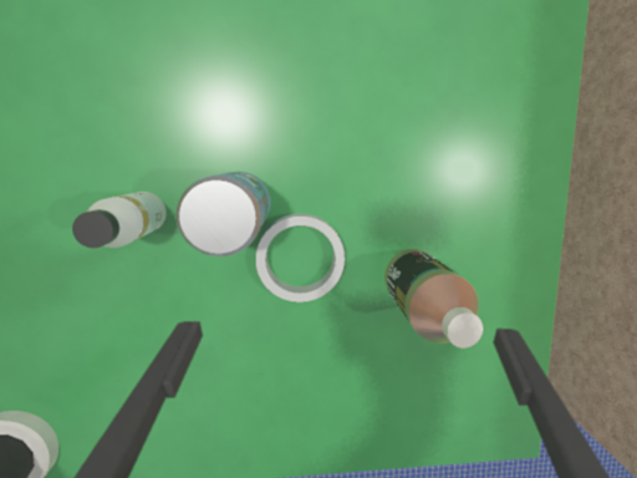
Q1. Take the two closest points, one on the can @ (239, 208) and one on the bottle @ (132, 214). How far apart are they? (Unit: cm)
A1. 5

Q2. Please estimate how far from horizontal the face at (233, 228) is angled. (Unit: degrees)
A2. 0

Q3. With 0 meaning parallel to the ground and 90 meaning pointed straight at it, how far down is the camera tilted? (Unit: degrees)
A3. 78

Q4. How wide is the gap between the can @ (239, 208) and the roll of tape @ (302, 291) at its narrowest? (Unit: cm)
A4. 1

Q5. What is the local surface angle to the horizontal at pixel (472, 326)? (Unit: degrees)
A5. 0

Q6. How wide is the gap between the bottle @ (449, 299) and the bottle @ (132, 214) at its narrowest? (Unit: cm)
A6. 25

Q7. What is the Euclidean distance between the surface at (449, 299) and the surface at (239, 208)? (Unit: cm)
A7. 19

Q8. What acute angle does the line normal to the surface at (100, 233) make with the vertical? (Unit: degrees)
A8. 0

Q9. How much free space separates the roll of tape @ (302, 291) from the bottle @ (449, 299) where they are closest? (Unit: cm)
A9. 5

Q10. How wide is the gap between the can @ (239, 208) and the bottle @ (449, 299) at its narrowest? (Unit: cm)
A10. 15

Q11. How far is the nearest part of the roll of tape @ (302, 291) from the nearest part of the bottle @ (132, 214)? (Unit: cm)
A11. 10

